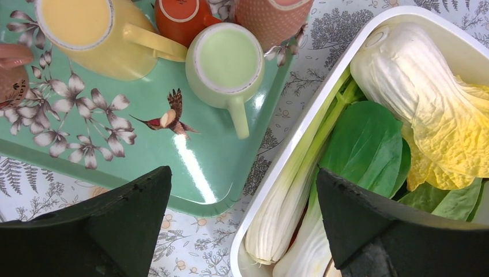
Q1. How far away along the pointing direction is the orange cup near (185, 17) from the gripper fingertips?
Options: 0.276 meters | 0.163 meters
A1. 0.163 meters

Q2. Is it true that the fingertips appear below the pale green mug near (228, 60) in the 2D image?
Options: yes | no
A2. yes

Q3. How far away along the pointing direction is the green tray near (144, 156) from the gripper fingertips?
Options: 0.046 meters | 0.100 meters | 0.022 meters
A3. 0.100 meters

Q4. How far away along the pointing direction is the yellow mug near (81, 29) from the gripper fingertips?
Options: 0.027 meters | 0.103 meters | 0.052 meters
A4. 0.103 meters

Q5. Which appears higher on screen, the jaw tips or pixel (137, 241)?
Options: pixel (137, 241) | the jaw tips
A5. the jaw tips

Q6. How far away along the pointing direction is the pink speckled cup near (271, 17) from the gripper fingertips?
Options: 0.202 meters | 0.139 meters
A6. 0.139 meters

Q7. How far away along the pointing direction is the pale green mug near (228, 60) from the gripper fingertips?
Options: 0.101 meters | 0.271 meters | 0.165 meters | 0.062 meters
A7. 0.101 meters

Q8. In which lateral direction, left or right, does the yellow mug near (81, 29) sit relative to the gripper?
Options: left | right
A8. left

